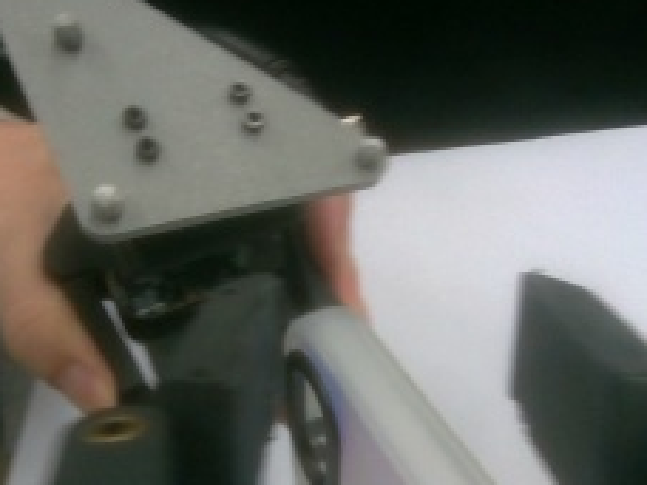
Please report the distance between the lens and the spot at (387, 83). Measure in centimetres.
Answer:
99.9 centimetres.
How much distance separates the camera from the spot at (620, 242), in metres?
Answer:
0.410 metres.
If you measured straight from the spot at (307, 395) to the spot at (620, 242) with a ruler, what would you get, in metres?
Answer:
0.372 metres.
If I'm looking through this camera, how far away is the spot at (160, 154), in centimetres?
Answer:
12.0 centimetres.
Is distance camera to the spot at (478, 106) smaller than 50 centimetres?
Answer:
Nope.
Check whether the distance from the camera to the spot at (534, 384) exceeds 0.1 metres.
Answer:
Nope.
